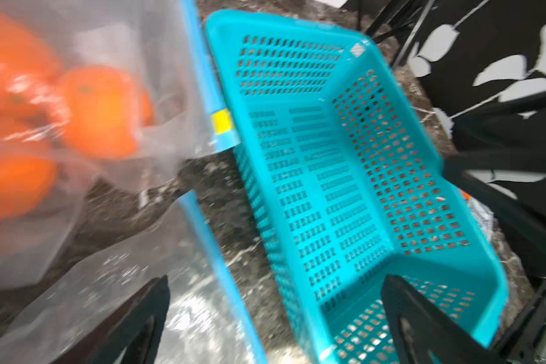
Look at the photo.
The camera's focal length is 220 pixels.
[request] Is the yellow slider @ column 221, row 122 within a radius of 18 cm around the gripper fingertips? Write 1 for yes and 0 for no.
[reply] 1
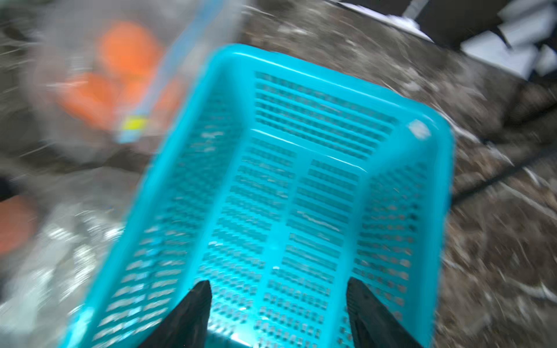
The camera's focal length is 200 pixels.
[request] Is the turquoise perforated basket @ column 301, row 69 within a radius of 10 cm around the gripper fingertips? Write 1 for yes and 0 for no.
[reply] 0
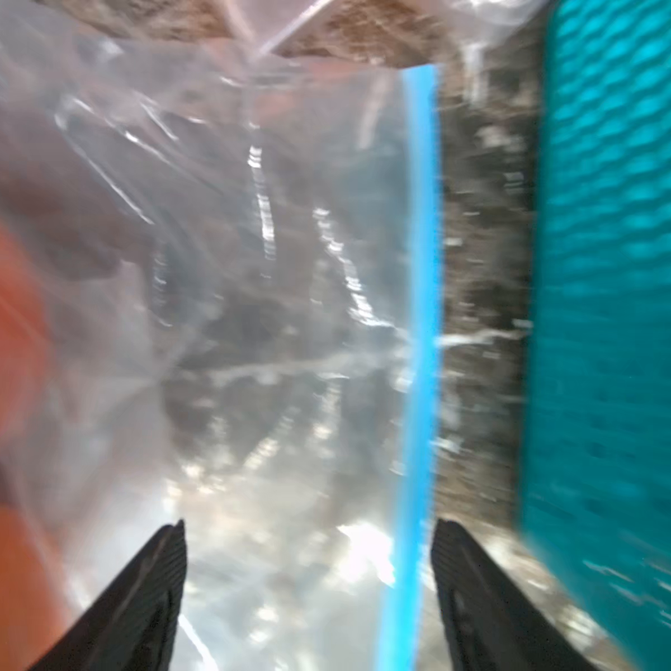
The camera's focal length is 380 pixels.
[request] Is the blue zip strip @ column 418, row 291 within a radius of 5 cm around the gripper fingertips? Write 1 for yes and 0 for no.
[reply] 0
